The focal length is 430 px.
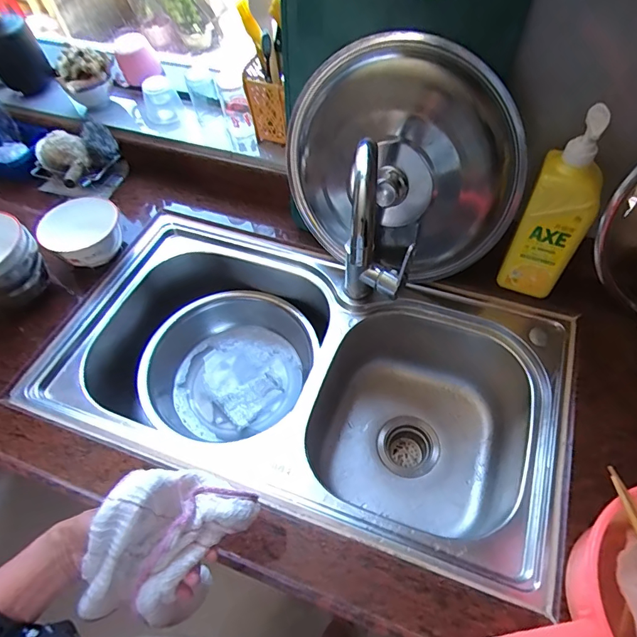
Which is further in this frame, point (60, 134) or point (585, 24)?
point (60, 134)

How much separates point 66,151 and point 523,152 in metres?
0.819

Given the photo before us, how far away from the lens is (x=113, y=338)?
2.555ft

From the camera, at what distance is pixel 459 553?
1.679 feet

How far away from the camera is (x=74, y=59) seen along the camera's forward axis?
0.848m

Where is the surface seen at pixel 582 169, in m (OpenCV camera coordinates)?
(0.324, -0.182, 0.521)

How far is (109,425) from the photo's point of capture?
63.4 cm

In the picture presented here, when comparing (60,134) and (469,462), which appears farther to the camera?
(60,134)

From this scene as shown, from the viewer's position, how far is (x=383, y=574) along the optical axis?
47.9 cm

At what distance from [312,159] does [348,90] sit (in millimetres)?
156

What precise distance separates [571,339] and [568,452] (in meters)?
0.188

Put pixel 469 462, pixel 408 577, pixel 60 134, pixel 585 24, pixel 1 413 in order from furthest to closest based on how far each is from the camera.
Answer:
pixel 60 134 > pixel 469 462 > pixel 1 413 > pixel 585 24 > pixel 408 577

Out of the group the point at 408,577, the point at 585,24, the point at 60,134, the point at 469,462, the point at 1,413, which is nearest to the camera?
the point at 408,577

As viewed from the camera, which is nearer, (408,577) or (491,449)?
(408,577)

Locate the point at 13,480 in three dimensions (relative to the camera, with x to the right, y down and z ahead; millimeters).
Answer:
(-959, 512, 1389)

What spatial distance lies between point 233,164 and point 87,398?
48.3 cm

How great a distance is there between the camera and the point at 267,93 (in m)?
0.734

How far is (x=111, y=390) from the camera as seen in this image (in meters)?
0.755

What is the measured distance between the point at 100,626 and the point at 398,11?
0.723 m

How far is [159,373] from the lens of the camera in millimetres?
860

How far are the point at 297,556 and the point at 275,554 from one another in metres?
0.026

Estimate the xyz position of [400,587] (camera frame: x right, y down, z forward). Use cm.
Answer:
(9.2, 30.4, 47.2)

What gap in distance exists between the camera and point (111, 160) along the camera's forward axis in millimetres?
872
